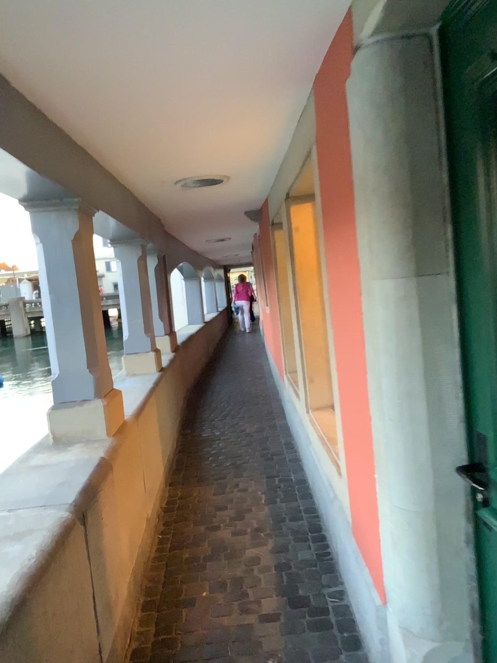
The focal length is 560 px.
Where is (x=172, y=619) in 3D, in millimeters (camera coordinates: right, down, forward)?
(-322, 1212, 2368)

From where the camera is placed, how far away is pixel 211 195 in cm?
437

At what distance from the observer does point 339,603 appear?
2340mm

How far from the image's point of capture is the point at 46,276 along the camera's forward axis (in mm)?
2584

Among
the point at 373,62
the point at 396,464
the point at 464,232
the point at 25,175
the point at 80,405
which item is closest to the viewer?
the point at 464,232

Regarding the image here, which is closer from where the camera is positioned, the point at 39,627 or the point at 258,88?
the point at 39,627

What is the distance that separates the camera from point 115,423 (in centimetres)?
268

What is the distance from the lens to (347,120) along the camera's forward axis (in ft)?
5.27

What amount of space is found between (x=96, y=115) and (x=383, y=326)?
1.36m

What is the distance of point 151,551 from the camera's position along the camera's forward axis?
2915 millimetres

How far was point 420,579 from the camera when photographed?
1536mm

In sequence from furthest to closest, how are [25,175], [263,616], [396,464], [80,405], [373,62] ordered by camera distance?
[80,405] → [263,616] → [25,175] → [396,464] → [373,62]

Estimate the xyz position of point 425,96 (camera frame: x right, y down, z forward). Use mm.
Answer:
(442, -587, 1390)

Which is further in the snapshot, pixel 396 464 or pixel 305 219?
pixel 305 219

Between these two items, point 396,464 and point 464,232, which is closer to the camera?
point 464,232

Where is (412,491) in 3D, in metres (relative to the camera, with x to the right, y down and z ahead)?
(0.44, 0.43, 1.52)

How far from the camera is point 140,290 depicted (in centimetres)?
464

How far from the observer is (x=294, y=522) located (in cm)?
312

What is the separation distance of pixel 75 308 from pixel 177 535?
4.59 ft

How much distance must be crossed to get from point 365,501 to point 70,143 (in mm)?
1851

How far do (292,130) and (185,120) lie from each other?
57 cm

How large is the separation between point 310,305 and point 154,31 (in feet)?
7.18

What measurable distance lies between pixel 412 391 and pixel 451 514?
13.5 inches
